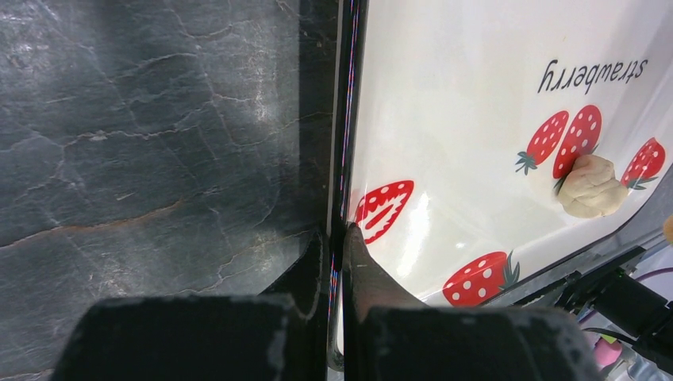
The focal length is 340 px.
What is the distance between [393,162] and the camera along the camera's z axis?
0.493 ft

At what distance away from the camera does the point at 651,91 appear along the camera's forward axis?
242mm

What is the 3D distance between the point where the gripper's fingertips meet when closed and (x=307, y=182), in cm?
2.9

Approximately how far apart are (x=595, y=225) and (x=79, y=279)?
0.39 m

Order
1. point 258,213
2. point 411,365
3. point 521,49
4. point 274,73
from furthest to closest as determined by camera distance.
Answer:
point 521,49 → point 258,213 → point 274,73 → point 411,365

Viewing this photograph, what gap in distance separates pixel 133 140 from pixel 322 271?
0.212ft

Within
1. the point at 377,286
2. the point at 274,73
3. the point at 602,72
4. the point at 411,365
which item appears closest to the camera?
the point at 411,365

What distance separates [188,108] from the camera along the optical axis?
99mm

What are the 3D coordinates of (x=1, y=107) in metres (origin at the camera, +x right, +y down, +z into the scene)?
(-0.079, -0.019, 0.079)

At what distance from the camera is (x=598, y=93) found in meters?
0.21

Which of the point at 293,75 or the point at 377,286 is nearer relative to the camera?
the point at 377,286

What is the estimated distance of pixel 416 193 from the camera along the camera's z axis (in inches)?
6.64

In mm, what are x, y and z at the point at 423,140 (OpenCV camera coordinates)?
(36, -23, 153)

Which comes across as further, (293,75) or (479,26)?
(479,26)

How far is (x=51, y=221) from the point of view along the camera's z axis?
9.6cm

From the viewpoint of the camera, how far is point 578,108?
8.09 inches

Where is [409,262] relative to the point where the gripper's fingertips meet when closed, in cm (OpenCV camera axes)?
(4.0, 2.2, 4.8)

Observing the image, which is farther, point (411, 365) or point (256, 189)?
point (256, 189)

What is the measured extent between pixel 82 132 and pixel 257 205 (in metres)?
0.06

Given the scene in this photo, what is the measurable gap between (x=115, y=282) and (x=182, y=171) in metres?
0.05

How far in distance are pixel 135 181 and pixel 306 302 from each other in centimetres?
6.7

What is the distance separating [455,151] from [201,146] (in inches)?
4.60

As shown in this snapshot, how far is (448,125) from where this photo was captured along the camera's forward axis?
0.511 feet

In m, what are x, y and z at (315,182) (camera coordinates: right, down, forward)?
(-0.011, -0.004, 0.136)

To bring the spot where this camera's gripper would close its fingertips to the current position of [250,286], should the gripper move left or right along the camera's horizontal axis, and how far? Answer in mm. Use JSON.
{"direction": "left", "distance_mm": 38}

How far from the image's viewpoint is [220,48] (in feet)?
0.31

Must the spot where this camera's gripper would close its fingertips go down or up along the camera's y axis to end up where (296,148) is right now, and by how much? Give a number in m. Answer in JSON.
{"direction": "up", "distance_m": 0.034}
